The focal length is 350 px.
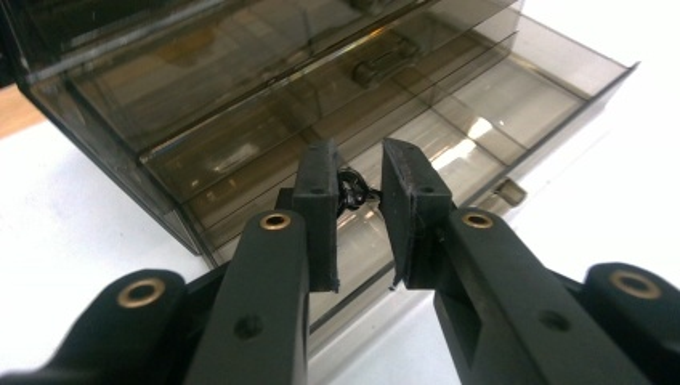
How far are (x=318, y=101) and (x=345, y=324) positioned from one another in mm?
96

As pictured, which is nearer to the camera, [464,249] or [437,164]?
[464,249]

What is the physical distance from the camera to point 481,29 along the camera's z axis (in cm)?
23.4

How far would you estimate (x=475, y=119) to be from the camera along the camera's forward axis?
7.98 inches

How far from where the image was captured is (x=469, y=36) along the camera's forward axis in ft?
0.795

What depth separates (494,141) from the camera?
193mm

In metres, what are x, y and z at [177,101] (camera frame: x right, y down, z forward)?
(-0.054, -0.030, 0.115)

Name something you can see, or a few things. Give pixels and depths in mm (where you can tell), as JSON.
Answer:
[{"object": "small dark knob", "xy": [353, 193]}, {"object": "cabinet", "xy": [242, 89], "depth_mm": 127}]

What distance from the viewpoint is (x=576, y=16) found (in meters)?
0.252

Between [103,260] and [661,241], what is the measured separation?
0.262 meters

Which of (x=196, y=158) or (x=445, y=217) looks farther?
(x=196, y=158)

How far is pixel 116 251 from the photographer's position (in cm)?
17.1

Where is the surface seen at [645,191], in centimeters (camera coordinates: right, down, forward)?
(15.1, -0.1, 17.1)

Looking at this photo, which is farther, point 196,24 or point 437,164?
point 437,164

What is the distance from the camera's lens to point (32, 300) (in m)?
0.159

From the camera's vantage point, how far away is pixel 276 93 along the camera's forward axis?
0.137m

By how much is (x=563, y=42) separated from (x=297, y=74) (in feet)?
0.673
